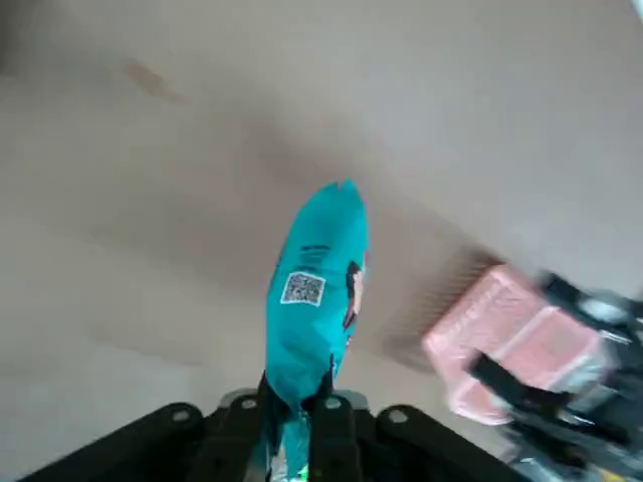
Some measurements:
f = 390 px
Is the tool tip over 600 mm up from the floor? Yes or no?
No
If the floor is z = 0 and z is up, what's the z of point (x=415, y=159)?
0 mm
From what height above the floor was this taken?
506 mm
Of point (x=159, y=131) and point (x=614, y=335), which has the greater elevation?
Point (x=614, y=335)
